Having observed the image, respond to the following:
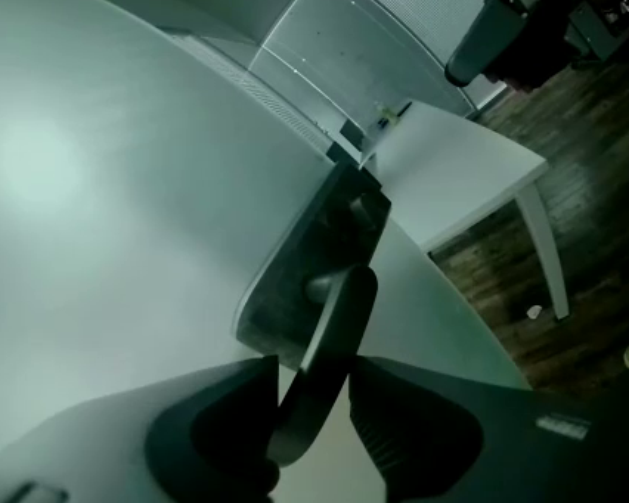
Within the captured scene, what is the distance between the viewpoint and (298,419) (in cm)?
8.3

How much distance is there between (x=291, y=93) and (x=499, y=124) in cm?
185.8

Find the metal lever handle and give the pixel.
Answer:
(337, 322)

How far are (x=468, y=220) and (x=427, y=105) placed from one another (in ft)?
3.286

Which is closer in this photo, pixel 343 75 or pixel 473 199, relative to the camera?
pixel 473 199

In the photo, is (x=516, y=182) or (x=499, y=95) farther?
(x=499, y=95)

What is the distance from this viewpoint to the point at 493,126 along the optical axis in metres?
1.531

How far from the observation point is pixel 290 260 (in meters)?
0.143

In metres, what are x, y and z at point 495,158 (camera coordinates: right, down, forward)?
(0.407, -0.210, 0.397)

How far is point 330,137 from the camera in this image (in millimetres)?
1334

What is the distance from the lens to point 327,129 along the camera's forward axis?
1.369 meters

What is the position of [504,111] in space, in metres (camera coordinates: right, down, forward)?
(1.752, -1.300, 1.468)

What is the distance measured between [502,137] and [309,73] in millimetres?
2286

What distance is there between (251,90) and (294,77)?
3.813ft

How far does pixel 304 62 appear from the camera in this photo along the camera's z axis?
1885 millimetres

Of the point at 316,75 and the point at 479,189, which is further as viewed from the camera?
the point at 316,75

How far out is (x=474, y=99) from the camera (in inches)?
67.88

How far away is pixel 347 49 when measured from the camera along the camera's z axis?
1.713 m
